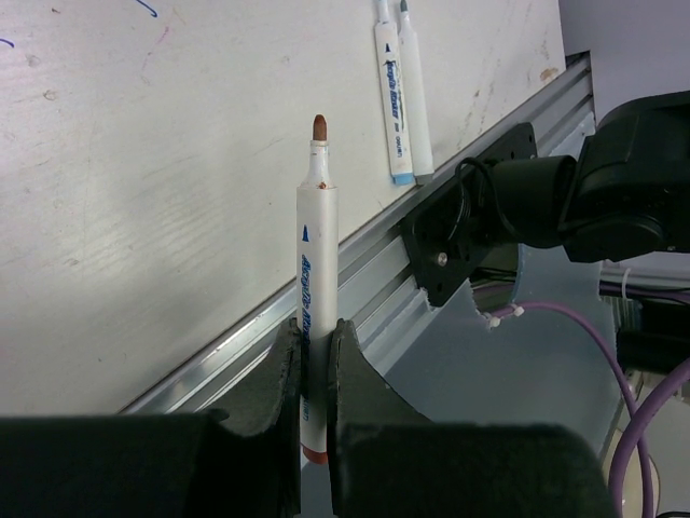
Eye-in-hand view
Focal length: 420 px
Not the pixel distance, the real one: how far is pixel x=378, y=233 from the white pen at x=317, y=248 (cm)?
around 14.3 centimeters
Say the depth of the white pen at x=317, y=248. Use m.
around 0.118 meters
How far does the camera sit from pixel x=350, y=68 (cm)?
around 23.5 centimeters
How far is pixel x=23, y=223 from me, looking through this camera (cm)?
around 13.7 centimeters
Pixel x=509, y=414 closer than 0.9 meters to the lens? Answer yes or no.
yes
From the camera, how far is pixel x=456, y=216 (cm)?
around 29.7 centimeters
